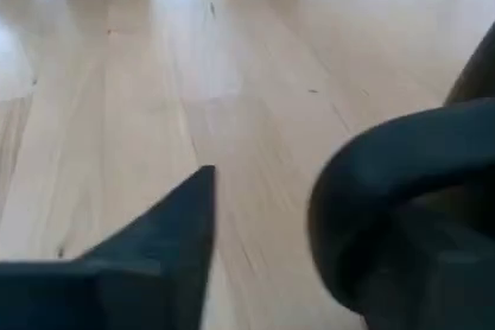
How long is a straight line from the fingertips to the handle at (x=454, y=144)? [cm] 5.4
